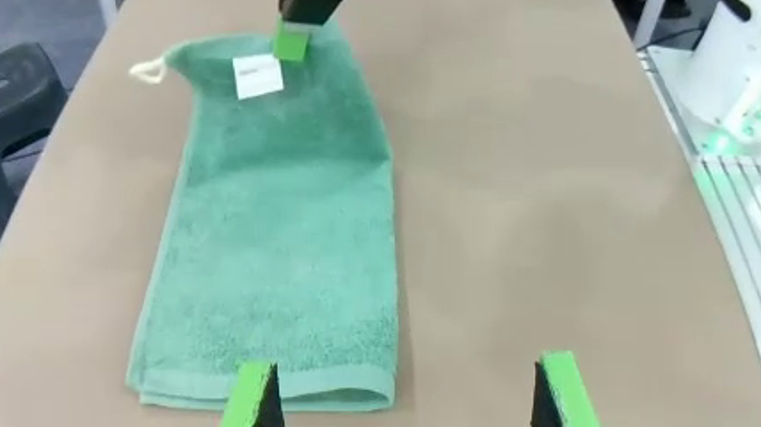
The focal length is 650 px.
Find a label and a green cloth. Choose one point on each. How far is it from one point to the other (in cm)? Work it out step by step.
Label: pixel (256, 72), depth ≈ 42.8 cm
Green cloth: pixel (276, 262), depth ≈ 46.3 cm
Difference in the image plane ≈ 13.3 cm
Depth difference = 46.3 − 42.8 = 3.5 cm
Distance = √(difference in the image plane² + depth difference²) = √(13.3² + 3.5²) = 13.8 cm
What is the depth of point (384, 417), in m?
0.39
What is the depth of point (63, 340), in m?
0.40
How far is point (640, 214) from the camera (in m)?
0.52
